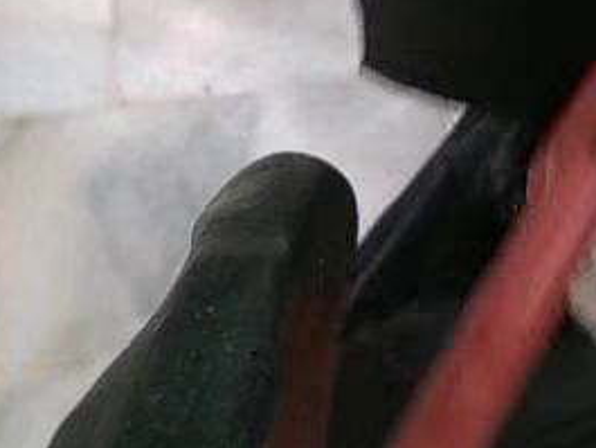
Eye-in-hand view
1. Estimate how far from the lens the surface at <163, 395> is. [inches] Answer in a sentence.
I'd estimate 2.5 inches.
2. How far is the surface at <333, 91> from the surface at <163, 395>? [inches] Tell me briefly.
Close to 33.4 inches.
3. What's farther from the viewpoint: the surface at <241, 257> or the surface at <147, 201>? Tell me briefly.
the surface at <147, 201>
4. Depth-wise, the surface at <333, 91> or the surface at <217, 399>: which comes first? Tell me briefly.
The surface at <217, 399>, by the look of it.
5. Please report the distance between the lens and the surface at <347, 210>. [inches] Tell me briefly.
3.9 inches, roughly.
